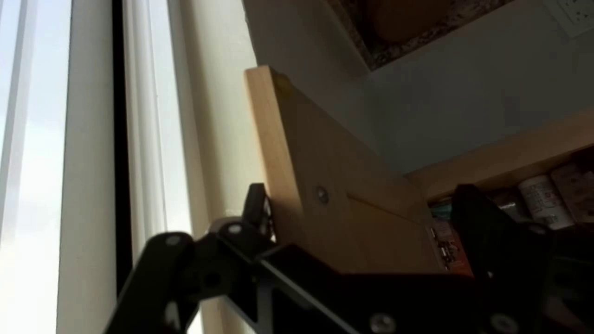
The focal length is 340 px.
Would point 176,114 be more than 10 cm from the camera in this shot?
Yes.
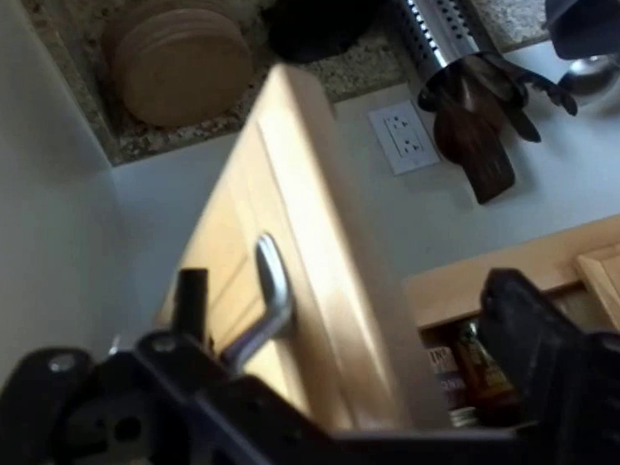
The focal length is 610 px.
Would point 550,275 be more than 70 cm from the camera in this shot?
No.
